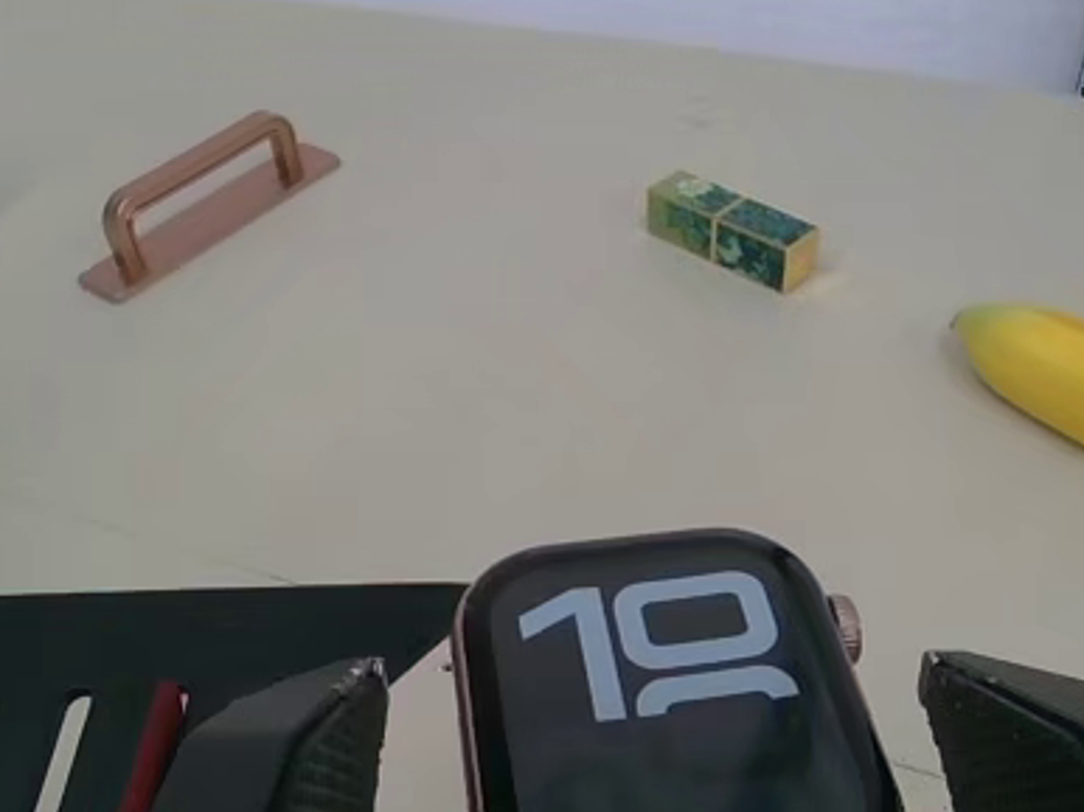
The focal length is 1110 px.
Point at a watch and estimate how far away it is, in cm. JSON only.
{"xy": [683, 793], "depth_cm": 9.3}
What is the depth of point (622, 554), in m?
0.111
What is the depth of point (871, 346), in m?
0.407
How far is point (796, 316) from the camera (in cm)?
42.1
